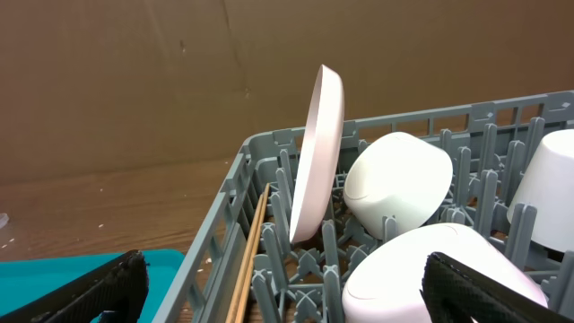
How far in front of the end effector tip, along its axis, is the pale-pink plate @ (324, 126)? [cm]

14.1 centimeters

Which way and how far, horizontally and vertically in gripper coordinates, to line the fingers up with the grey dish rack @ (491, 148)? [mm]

263 millimeters to the right, then 69 millimeters down

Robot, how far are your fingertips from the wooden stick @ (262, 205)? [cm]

32.6 centimeters

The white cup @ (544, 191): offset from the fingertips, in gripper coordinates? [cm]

21.4 centimeters to the right, then 5.1 centimeters down, then 13.5 centimeters forward

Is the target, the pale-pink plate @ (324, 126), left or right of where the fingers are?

right

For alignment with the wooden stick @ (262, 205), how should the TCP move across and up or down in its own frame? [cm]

3.4 centimeters to the left, then 16.1 centimeters down

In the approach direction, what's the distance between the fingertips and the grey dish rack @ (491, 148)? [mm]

273 millimeters

